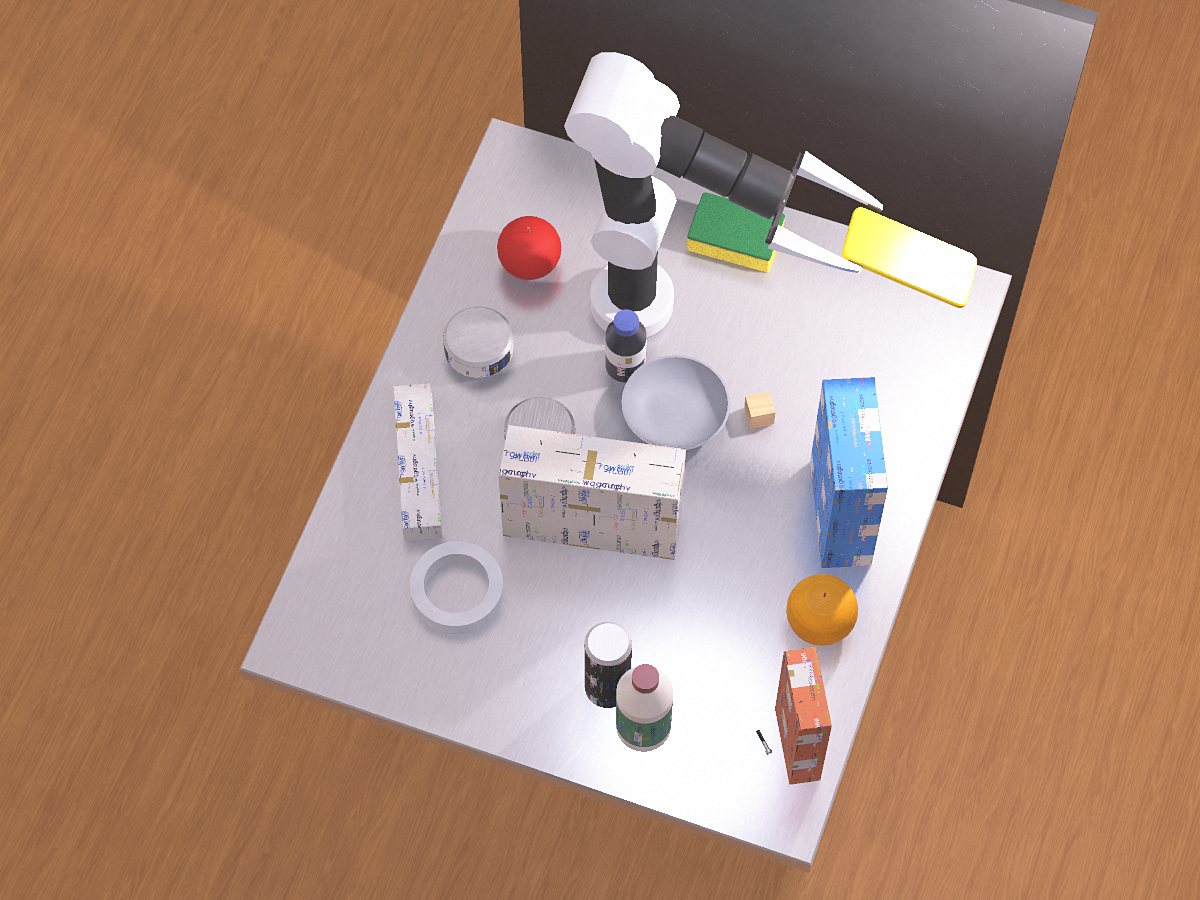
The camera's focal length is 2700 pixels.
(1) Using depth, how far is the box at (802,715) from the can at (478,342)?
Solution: The box at (802,715) and the can at (478,342) sit about 2.2 ft from each other.
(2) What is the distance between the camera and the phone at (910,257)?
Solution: Seen from the camera, the phone at (910,257) lies at a depth of 9.9 ft.
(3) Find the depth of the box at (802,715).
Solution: The box at (802,715) is at a depth of 9.5 ft.
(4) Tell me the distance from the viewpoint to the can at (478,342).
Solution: Relative to the camera, the can at (478,342) sits at a depth of 10.7 ft.
